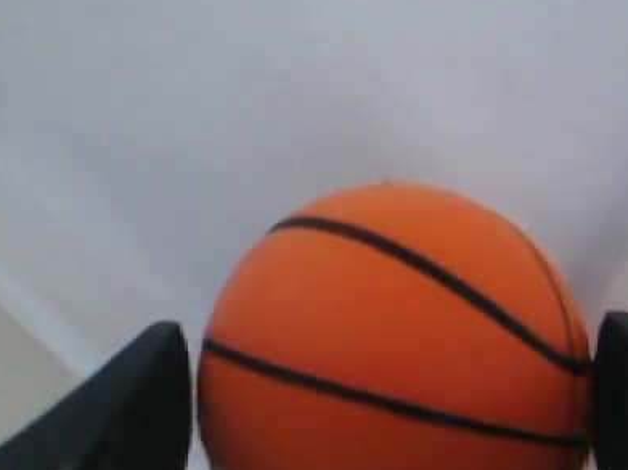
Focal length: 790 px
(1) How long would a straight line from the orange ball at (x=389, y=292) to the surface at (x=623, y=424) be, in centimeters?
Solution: About 3.2 centimeters
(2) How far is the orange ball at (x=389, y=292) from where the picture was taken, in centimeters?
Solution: About 10.2 centimeters
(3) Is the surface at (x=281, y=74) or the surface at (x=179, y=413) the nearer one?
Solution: The surface at (x=179, y=413)
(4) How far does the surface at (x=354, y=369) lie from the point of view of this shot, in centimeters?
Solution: About 10.1 centimeters
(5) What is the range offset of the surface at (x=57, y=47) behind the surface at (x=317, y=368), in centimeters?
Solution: About 7.6 centimeters
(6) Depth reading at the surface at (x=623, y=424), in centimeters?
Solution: About 8.5 centimeters
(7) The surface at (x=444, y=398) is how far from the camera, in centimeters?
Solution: About 9.9 centimeters
